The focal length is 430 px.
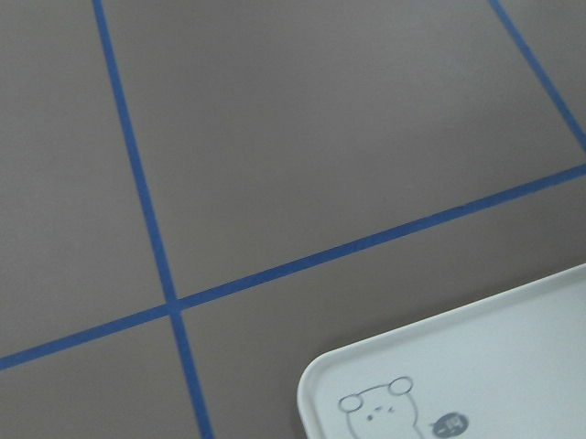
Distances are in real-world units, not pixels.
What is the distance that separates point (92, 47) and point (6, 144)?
0.13 meters

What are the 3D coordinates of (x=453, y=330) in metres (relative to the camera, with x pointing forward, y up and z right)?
(0.343, -0.088, 0.129)

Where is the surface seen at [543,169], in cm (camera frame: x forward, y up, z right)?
(38.4, 4.7, 22.5)

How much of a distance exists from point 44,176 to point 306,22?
0.30 metres

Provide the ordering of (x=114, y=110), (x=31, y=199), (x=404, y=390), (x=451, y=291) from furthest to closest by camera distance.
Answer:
(x=114, y=110) > (x=31, y=199) > (x=451, y=291) > (x=404, y=390)

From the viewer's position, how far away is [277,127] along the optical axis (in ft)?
1.34

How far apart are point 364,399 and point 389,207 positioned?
6.35 inches

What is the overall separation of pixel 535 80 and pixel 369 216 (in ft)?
0.71

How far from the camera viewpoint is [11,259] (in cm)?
37.7

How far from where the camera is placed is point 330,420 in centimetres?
32.6

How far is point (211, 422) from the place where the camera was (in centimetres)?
33.1

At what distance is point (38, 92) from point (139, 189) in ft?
0.52

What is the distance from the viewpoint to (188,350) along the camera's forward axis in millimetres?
348

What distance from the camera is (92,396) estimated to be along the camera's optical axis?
1.114ft

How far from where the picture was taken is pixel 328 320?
1.151ft

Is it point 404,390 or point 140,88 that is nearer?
point 404,390

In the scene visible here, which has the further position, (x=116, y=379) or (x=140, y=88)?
(x=140, y=88)

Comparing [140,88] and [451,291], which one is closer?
[451,291]

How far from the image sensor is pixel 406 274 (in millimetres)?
359

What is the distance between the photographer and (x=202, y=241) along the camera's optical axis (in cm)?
37.5

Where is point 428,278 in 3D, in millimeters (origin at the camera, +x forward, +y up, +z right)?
(358, -47, 113)

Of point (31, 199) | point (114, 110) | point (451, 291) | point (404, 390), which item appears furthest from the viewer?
point (114, 110)

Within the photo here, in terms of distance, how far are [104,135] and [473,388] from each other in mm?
395
